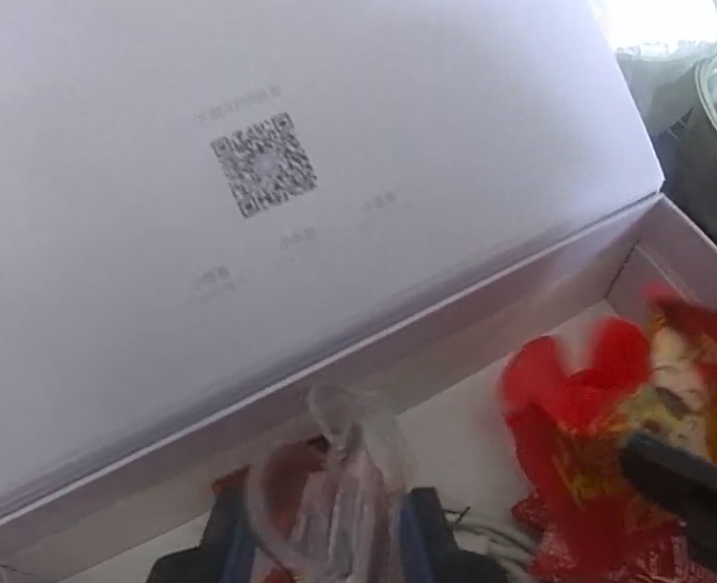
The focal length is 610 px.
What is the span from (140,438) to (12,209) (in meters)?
0.06

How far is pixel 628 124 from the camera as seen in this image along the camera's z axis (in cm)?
16.1

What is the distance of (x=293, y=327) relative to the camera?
13.3 cm

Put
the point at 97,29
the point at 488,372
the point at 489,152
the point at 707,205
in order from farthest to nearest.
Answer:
the point at 707,205, the point at 488,372, the point at 489,152, the point at 97,29

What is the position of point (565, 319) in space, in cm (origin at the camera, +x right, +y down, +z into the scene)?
(7.2, 0.9, 20.2)

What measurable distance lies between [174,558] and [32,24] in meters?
0.12

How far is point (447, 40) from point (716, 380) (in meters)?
0.10

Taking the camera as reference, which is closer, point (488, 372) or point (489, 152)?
point (489, 152)

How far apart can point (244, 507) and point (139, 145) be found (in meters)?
0.08

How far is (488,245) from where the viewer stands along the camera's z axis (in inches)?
5.78

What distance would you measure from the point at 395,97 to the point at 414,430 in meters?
0.10

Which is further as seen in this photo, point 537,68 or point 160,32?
point 537,68

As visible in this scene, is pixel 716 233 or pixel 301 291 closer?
pixel 301 291

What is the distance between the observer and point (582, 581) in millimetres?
145

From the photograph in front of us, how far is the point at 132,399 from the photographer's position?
123 millimetres

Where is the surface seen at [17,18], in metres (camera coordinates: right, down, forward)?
(-0.078, -0.066, 0.115)

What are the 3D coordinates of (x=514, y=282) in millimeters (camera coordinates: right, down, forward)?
(41, -3, 156)

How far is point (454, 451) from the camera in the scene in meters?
0.18

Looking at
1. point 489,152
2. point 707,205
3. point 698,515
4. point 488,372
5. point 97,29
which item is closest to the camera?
point 698,515

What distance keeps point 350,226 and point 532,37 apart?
0.249 ft

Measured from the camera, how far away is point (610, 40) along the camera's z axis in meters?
0.16

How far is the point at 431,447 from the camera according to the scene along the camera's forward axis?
18.0 centimetres

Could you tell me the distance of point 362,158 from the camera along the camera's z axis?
0.14 meters
